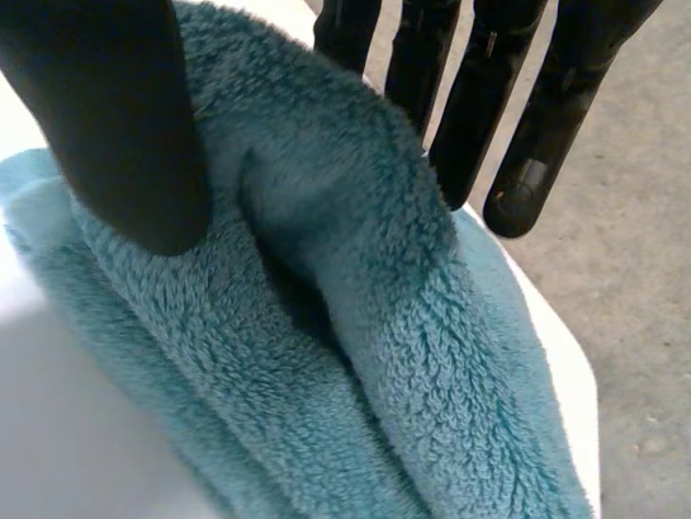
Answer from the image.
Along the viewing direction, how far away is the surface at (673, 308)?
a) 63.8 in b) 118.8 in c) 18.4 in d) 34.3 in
c
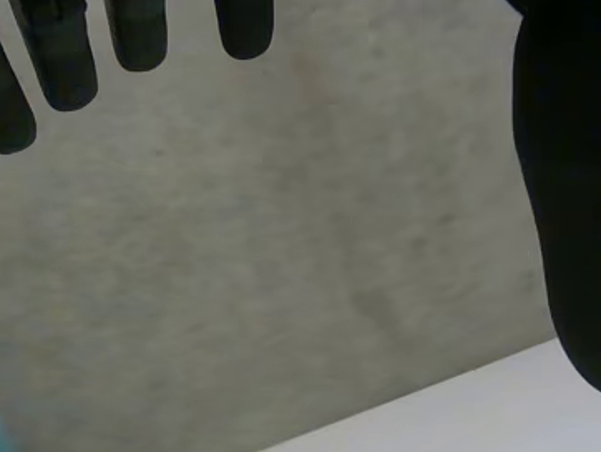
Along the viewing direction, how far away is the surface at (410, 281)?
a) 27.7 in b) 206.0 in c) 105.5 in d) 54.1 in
a
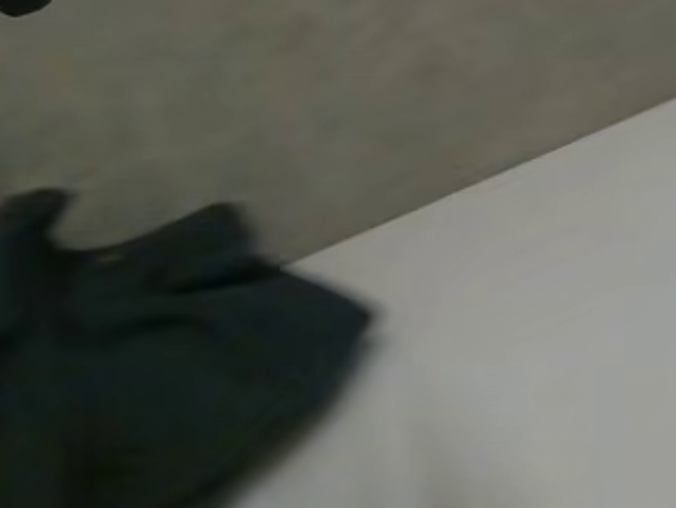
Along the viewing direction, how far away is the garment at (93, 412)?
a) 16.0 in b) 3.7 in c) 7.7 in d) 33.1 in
a
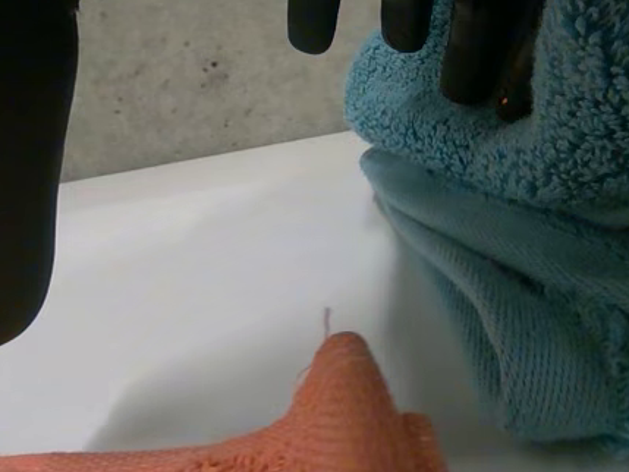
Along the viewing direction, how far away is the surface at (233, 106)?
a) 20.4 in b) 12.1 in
a
